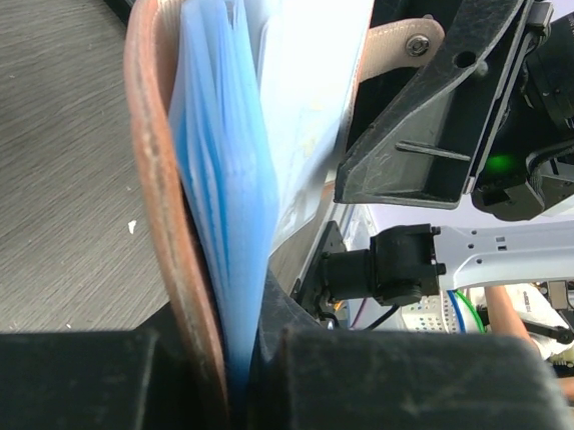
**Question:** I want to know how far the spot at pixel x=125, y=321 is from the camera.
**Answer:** About 27.5 centimeters

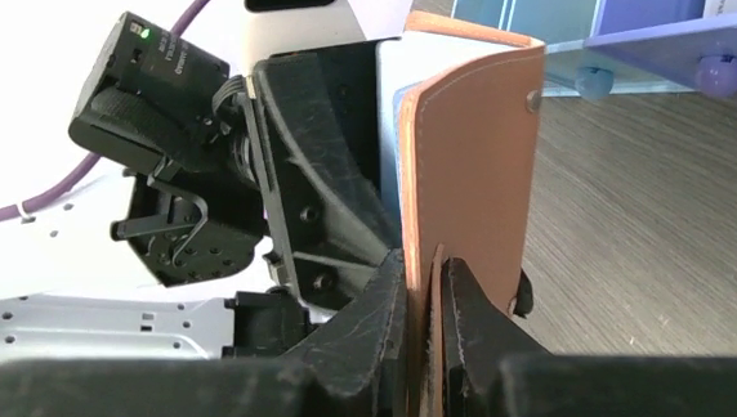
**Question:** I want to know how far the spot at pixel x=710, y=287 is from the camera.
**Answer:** About 23.2 centimeters

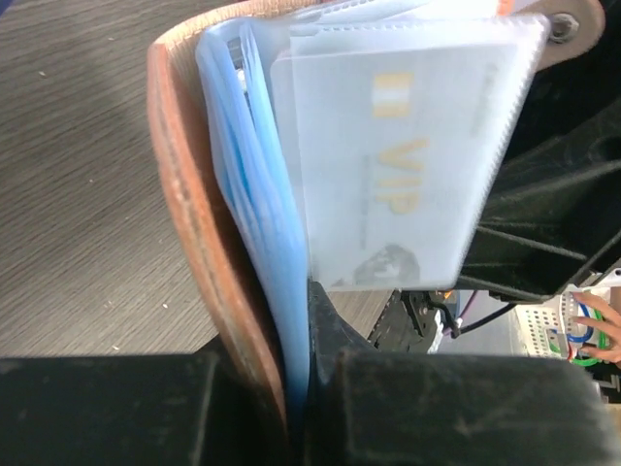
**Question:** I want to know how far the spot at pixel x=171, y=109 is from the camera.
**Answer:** About 7.5 centimeters

